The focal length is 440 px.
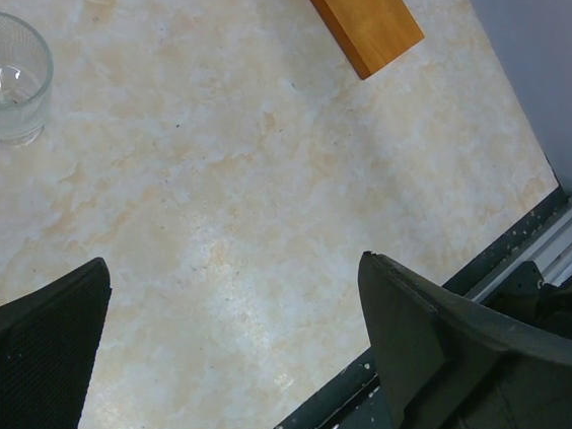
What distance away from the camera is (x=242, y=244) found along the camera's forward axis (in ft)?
1.472

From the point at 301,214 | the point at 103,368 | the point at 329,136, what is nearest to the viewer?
the point at 103,368

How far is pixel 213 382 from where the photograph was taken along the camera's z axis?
0.412 meters

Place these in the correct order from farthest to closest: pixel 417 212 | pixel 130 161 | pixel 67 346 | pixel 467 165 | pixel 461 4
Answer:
pixel 461 4 → pixel 467 165 → pixel 417 212 → pixel 130 161 → pixel 67 346

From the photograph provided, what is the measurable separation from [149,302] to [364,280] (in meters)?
0.295

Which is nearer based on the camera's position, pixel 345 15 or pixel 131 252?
pixel 131 252

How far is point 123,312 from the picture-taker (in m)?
0.381

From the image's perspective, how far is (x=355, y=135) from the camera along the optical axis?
0.544 meters

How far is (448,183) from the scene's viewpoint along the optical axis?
611 millimetres

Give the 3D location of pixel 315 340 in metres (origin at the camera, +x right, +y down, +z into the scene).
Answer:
(0.031, 0.134, 0.474)

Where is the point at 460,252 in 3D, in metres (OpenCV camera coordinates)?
(0.227, 0.049, 0.602)

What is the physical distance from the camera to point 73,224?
0.370 metres

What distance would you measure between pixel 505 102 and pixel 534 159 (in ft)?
0.326

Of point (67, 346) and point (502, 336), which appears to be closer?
point (502, 336)

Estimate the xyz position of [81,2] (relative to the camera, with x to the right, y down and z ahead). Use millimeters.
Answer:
(-198, -206, 402)

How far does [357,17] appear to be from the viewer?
1.798 ft

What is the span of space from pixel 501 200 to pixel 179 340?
499 millimetres

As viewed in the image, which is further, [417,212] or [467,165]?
[467,165]

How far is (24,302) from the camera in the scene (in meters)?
0.097

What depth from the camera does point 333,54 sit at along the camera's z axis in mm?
547

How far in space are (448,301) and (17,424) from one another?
95 millimetres

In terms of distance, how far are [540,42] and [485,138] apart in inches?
7.13

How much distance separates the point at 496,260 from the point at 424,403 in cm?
59.5
